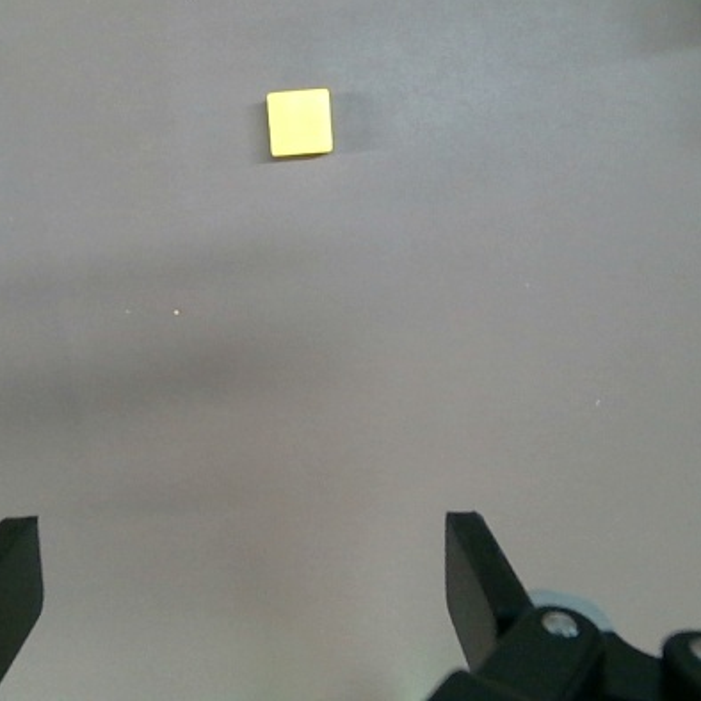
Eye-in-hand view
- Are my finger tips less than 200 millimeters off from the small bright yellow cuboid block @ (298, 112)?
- no
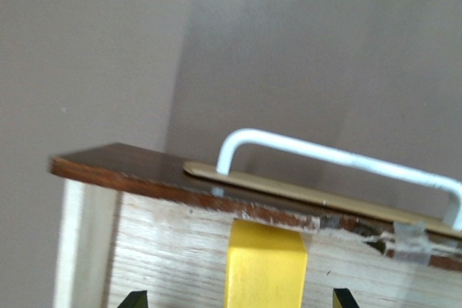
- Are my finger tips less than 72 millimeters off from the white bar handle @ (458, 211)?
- no
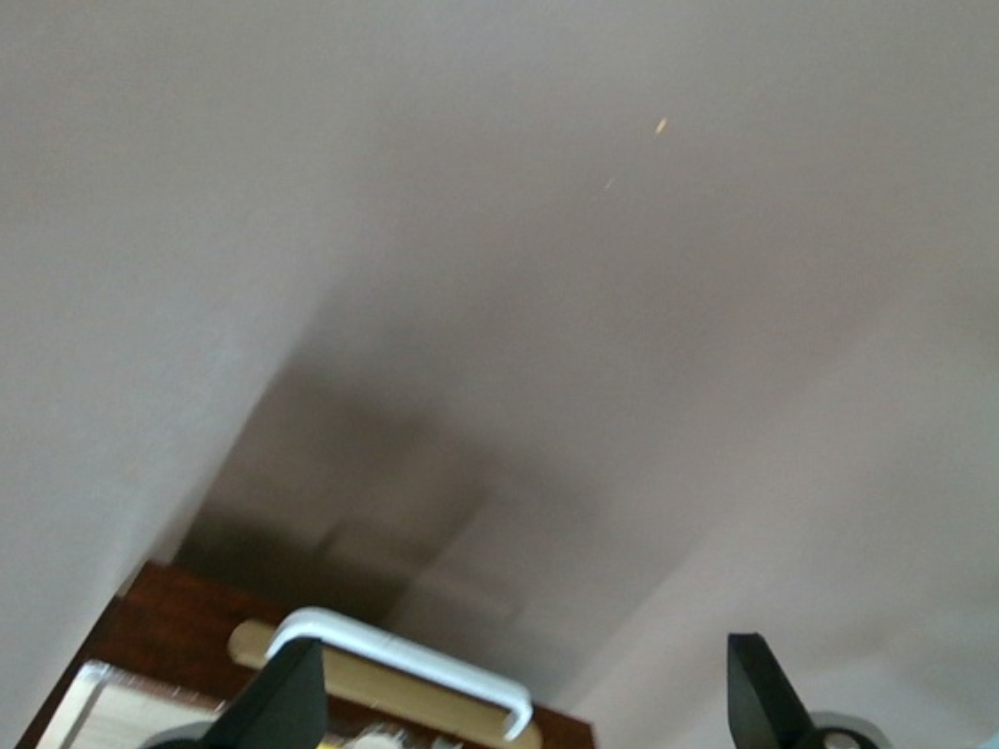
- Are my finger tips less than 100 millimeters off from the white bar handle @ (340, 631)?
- no
